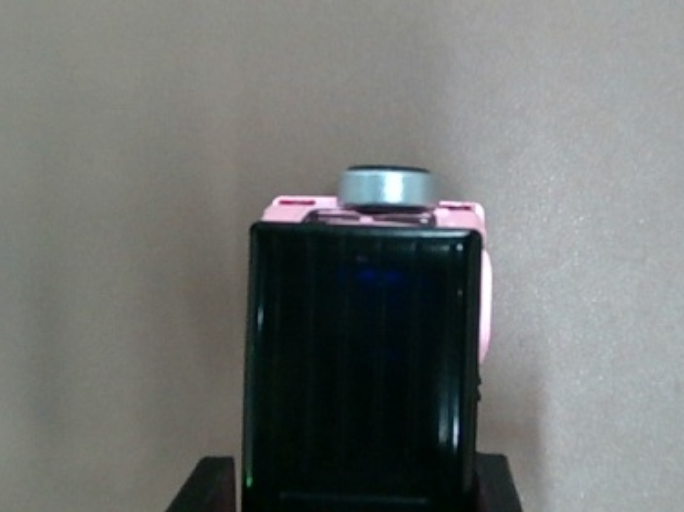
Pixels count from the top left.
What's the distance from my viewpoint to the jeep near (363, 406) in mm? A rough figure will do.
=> 122 mm from the camera.
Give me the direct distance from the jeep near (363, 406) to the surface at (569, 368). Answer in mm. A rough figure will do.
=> I get 70 mm.
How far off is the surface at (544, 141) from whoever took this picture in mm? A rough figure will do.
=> About 168 mm from the camera.
